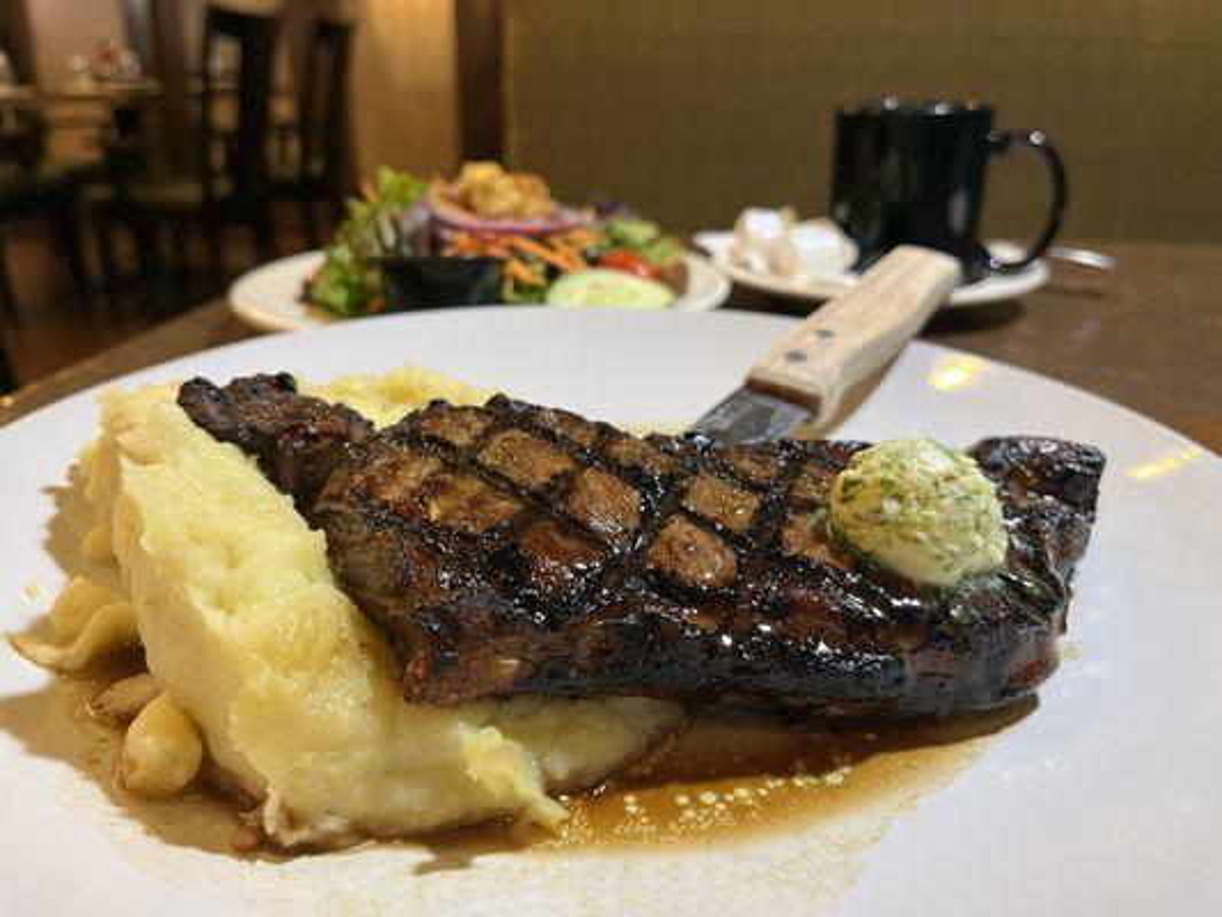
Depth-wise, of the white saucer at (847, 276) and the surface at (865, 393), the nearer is the surface at (865, 393).
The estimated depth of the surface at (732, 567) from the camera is 359 mm.
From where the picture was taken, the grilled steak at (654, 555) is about 358 mm away.
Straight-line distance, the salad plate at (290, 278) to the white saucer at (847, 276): 226 mm.
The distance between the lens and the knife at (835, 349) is 455 mm.
